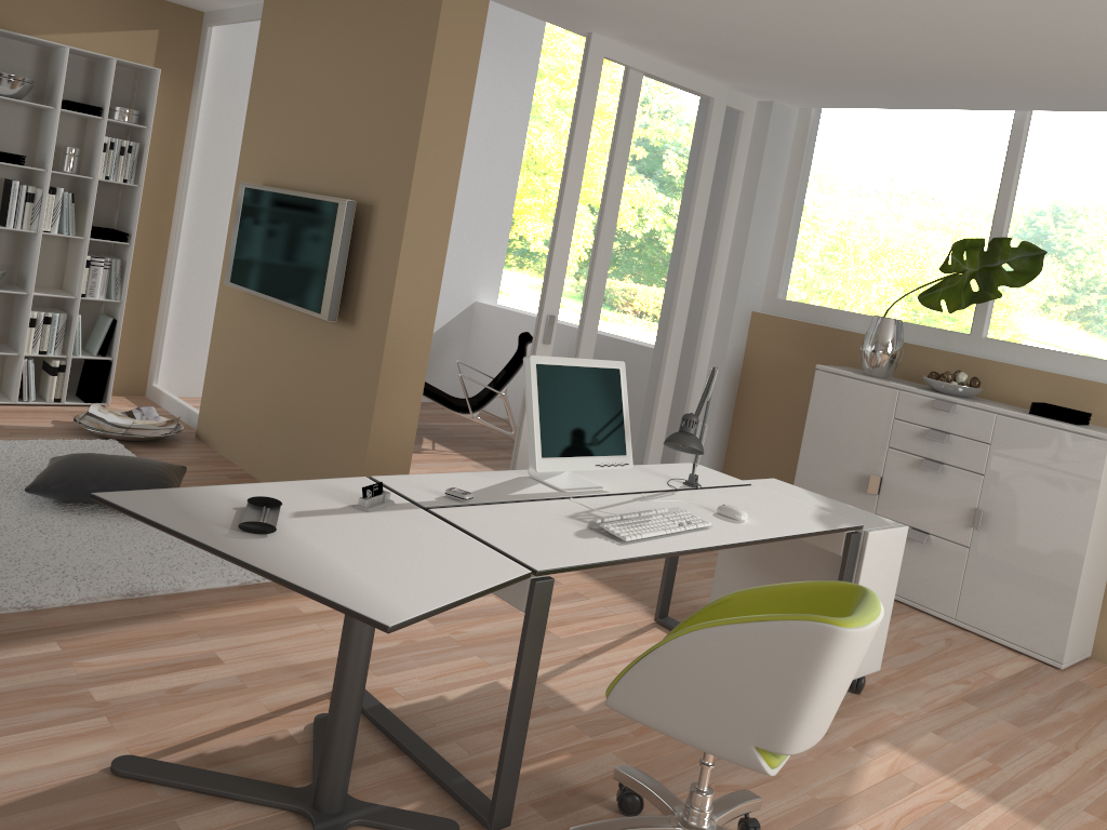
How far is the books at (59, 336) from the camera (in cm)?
586.1
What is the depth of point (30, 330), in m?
5.723
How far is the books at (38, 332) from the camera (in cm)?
577.7
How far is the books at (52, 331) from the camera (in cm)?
583.2
